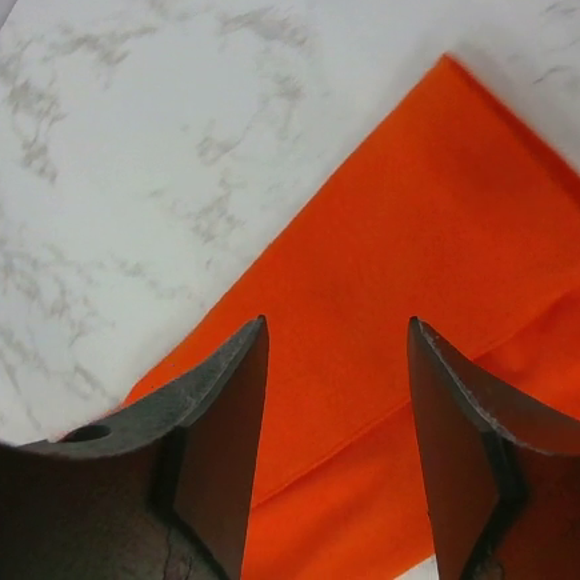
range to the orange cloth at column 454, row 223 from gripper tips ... 13.0 cm
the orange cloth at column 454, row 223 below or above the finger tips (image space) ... above
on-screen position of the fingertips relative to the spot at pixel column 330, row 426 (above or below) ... above
